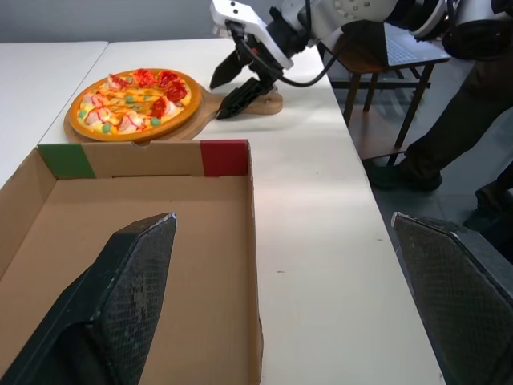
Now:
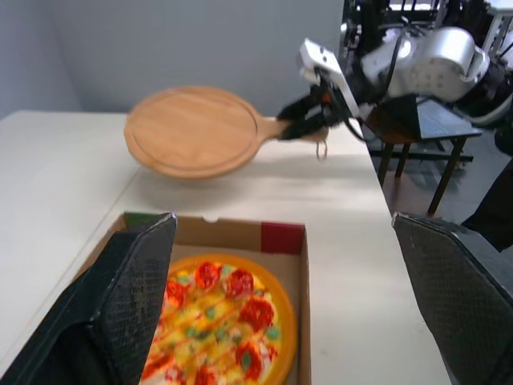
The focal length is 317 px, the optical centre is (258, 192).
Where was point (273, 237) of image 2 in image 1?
[216, 158]
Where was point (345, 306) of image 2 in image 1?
[297, 224]
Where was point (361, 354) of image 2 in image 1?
[313, 270]
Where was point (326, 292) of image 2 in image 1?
[276, 211]
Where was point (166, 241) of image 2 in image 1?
on the gripper
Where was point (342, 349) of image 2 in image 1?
[293, 266]
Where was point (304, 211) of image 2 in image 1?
[253, 132]
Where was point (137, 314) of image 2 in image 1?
on the gripper
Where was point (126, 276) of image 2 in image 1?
on the gripper
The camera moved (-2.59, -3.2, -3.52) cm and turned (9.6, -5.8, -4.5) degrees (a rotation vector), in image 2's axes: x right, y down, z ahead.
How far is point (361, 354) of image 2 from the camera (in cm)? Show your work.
In image 1: (313, 270)
Lens distortion: small
Without the rotation = (313, 270) rotated by (-9.6, 5.8, 4.5) degrees = (342, 338)
Parallax in x = 342 - 361 = -19 px
Pixels from centre = 342 - 258 = 84 px
Depth = (focal length * move right - pixels from centre * move ahead) / parallax = (317 * (-2.59) - 84 * (-3.52)) / (-19) = (-821.03 - (-295.68)) / (-19) = -525.35 / (-19) = 27.7 cm
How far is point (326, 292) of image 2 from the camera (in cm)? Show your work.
In image 1: (276, 211)
Lens distortion: small
Without the rotation = (276, 211) rotated by (-9.6, 5.8, 4.5) degrees = (306, 269)
Parallax in y = 269 - 292 = -23 px
Pixels from centre = 269 - 192 = 77 px
Depth = (focal length * move down - pixels from centre * move ahead) / parallax = (317 * (-3.2) - 77 * (-3.52)) / (-23) = (-1014.4 - (-271.04)) / (-23) = -743.36 / (-23) = 32.3 cm
